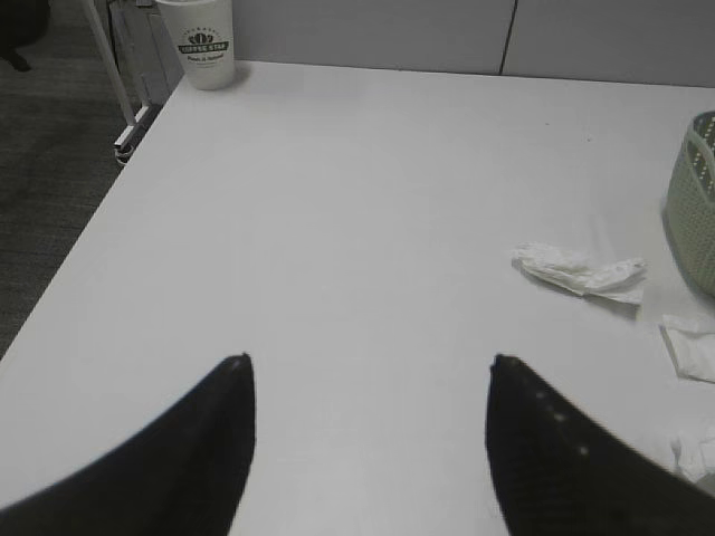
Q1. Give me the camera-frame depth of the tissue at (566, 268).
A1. 45.3 centimeters.

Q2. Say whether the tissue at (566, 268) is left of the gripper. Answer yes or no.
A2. No.

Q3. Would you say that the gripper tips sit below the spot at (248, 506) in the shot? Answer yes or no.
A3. No.

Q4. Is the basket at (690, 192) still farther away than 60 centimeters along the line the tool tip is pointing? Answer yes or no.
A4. No.

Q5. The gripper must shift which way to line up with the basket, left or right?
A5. Right.

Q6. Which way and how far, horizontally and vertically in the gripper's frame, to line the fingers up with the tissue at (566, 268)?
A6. Right by 16.5 centimeters, down by 9.8 centimeters.

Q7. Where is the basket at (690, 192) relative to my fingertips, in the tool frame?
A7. Right by 25.9 centimeters, down by 3.7 centimeters, forward by 33.0 centimeters.

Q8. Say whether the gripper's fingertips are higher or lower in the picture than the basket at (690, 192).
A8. Lower.

